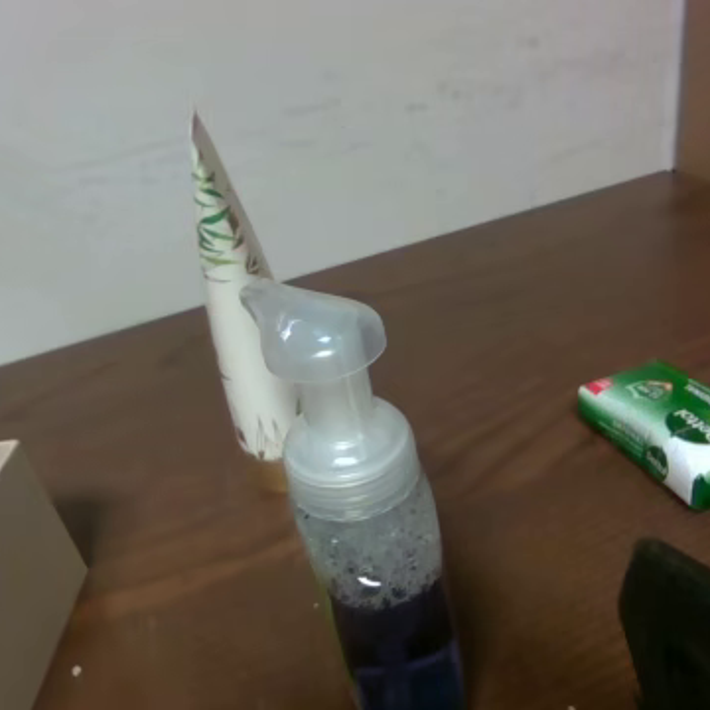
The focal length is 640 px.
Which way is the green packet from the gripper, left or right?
right
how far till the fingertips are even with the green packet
18.4cm
